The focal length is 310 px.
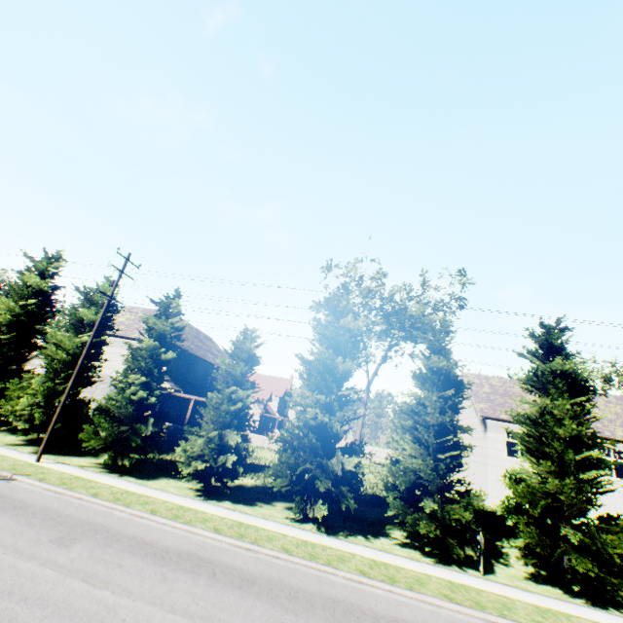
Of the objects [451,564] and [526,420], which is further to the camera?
[526,420]

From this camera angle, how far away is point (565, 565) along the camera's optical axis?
12.9m

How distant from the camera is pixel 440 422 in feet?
48.3

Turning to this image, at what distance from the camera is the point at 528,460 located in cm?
1459

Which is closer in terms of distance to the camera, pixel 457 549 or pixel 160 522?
pixel 160 522

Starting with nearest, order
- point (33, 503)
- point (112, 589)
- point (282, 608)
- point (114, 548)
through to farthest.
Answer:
point (112, 589), point (282, 608), point (114, 548), point (33, 503)

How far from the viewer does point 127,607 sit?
656 cm

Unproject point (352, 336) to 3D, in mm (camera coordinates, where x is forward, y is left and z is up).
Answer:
(18094, -2403, -1442)

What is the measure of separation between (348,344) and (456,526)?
29.3ft

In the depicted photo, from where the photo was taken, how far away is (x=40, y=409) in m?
19.0

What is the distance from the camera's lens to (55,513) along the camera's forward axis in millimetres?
10320

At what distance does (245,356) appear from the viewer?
18.2 m

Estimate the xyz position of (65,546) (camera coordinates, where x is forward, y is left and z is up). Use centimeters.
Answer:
(843, 665, -636)

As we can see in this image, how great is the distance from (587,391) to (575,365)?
1.38 metres

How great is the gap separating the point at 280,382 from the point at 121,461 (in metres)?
50.8

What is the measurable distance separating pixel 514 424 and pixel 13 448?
106 ft

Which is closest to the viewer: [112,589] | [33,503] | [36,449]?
[112,589]

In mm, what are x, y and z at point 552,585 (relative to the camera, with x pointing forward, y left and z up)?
(13016, -10067, -11450)

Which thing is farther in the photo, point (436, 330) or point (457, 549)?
point (436, 330)

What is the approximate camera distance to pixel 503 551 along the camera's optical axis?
1508 centimetres

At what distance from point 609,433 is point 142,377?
31876 mm

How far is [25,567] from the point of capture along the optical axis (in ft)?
23.7

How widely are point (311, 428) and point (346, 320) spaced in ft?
19.4
